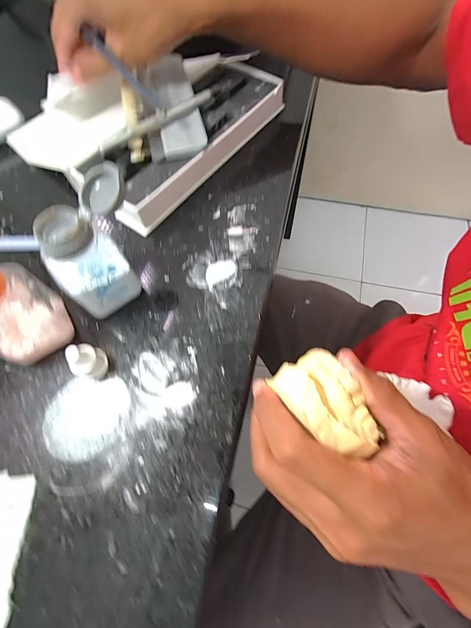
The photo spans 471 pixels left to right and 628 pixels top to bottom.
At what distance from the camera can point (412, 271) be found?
1.06 meters

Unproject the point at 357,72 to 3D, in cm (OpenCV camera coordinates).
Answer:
(12.3, -24.4, 28.9)

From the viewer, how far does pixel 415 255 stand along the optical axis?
1.08 metres

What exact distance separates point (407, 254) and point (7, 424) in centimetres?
125.1

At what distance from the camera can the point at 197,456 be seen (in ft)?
0.55

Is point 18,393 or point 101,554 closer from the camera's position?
point 101,554

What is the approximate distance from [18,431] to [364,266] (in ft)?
3.75

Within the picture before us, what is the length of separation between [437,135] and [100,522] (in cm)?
120.6

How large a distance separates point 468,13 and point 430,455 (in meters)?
0.33

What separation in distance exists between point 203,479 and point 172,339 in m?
0.09

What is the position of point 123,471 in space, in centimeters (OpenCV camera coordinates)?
(-6.6, 9.2, 16.7)

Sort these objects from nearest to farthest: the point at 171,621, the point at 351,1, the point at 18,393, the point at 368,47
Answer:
1. the point at 171,621
2. the point at 18,393
3. the point at 351,1
4. the point at 368,47

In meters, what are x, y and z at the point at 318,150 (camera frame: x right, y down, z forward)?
(0.292, -0.574, 1.009)

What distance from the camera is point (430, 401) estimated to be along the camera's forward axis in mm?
226

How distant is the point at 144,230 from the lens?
24.3 cm

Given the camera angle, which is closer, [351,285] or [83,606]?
[83,606]

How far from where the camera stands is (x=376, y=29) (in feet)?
0.85

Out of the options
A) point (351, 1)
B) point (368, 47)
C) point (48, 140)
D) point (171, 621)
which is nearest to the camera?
point (171, 621)

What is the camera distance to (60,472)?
0.17m

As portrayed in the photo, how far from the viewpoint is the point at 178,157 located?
24.5 centimetres

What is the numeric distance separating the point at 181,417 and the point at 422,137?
114.5 cm

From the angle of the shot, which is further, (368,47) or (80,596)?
(368,47)

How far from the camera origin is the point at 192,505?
15.8 cm
